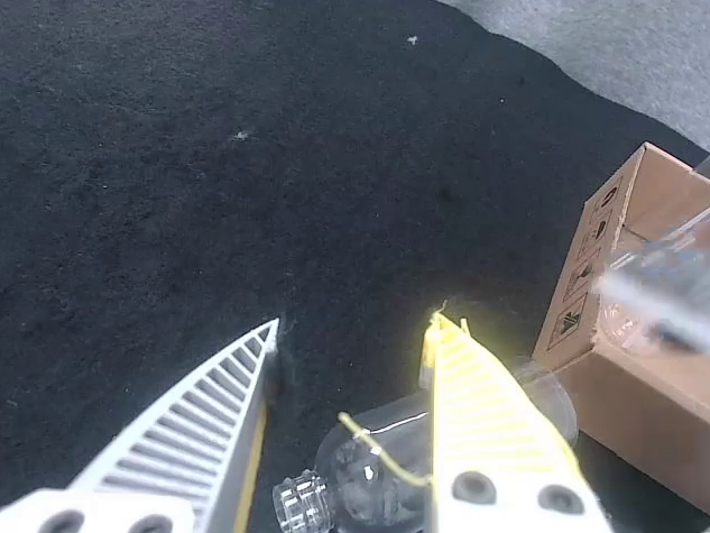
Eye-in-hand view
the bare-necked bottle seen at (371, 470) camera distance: 15.9 cm
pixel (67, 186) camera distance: 22.7 cm
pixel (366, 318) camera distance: 23.2 cm
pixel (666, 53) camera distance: 37.2 cm
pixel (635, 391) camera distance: 19.8 cm
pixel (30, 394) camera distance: 17.8 cm
